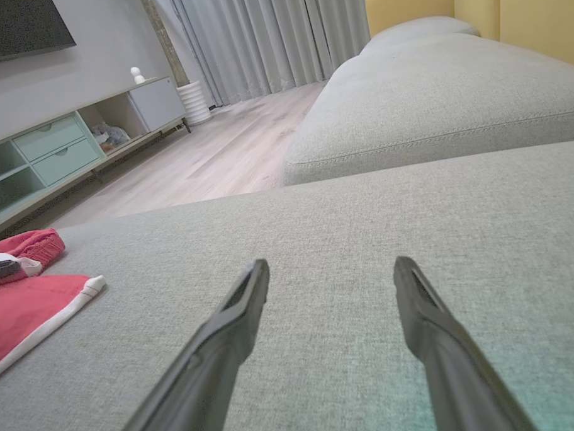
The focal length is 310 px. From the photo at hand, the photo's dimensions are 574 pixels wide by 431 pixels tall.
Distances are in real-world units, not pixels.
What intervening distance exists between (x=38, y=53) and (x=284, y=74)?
6.735 feet

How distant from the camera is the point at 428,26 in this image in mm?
1658

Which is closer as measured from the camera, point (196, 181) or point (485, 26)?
point (485, 26)

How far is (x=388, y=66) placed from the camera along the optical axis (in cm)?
81.6

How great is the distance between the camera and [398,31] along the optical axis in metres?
1.787

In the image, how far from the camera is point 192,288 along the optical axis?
209mm

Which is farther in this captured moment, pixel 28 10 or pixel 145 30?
pixel 145 30

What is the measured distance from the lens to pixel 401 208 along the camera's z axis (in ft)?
0.705

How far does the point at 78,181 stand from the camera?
2.403 metres

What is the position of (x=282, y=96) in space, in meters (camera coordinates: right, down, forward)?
(-0.029, -1.163, 3.196)

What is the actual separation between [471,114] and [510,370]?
17.12 inches

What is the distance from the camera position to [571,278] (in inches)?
4.72

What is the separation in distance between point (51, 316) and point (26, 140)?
2.065m

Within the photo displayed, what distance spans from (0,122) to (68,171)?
0.512 meters

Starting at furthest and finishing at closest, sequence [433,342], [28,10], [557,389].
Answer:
1. [28,10]
2. [557,389]
3. [433,342]

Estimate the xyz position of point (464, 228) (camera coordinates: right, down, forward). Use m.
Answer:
(0.105, 0.007, 0.172)

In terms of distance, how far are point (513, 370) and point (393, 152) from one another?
1.338ft

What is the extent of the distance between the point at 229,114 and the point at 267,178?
202.5 centimetres

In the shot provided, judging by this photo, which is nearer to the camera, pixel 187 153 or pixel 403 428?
pixel 403 428

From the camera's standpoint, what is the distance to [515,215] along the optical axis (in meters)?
0.168

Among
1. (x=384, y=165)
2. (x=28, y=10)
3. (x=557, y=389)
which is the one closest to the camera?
(x=557, y=389)

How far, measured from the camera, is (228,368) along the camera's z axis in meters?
0.072

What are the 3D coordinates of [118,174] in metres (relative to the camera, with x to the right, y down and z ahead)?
(-1.184, -0.281, 2.389)
